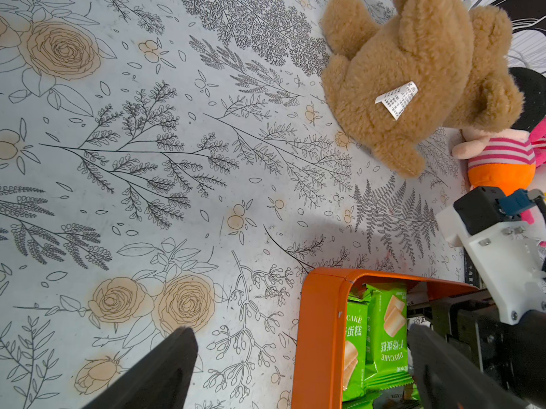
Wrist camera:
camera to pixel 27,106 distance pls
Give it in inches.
roughly 6.3 in
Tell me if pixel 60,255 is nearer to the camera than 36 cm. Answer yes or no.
yes
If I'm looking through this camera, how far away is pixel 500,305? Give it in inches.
roughly 5.6 in
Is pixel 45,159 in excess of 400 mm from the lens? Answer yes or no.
no
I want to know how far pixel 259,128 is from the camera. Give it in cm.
roughly 21.7 cm
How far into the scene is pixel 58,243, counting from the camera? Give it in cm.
roughly 15.4 cm
